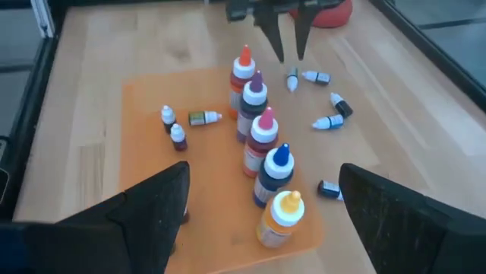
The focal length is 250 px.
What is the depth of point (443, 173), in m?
0.352
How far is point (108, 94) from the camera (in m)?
0.393
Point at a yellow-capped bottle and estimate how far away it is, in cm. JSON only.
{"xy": [285, 208], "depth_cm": 20.5}
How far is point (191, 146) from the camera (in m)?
0.349
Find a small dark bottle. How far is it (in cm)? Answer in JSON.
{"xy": [178, 135], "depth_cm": 31.3}
